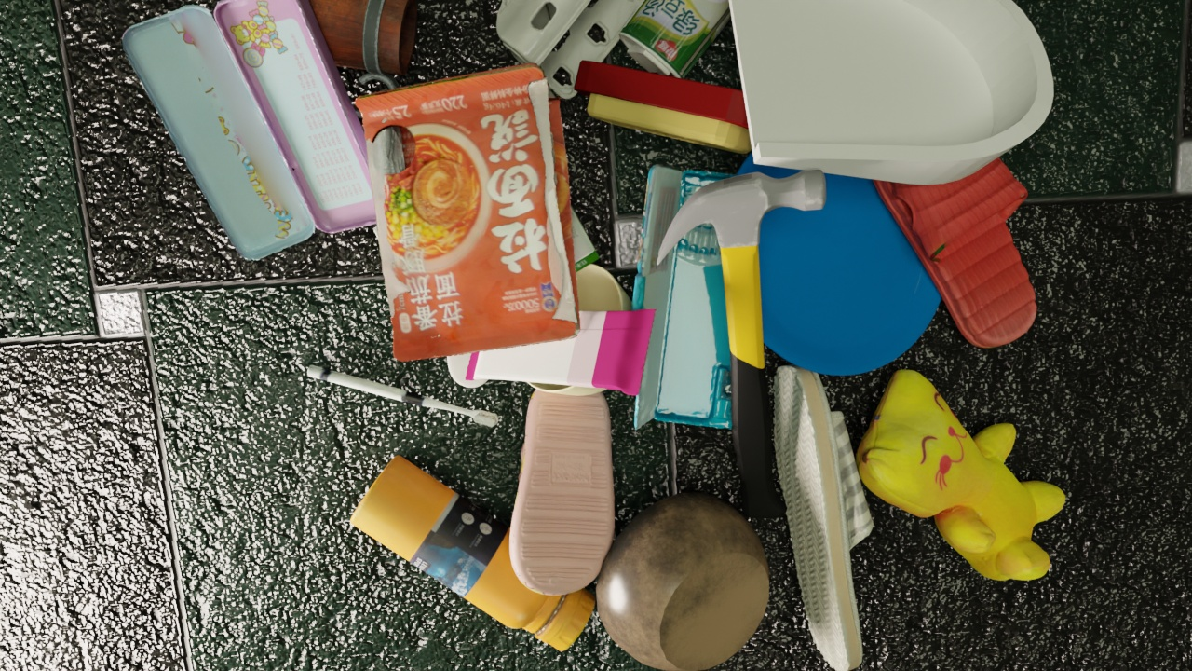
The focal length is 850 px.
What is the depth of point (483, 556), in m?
0.768
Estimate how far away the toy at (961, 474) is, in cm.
76.4
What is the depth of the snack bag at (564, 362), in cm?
71.6
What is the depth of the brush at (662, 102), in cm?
70.3
